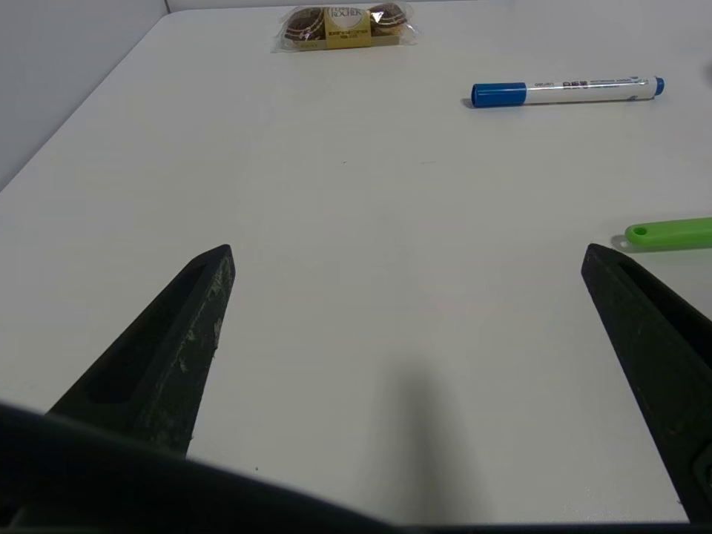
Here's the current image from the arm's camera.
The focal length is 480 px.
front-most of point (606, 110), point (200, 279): point (200, 279)
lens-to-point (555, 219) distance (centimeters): 26.5
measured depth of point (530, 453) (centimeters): 17.6
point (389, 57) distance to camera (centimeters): 42.9
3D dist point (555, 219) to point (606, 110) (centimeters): 14.1
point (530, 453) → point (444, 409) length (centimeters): 3.5
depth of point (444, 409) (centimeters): 19.0
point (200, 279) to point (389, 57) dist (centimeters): 38.6
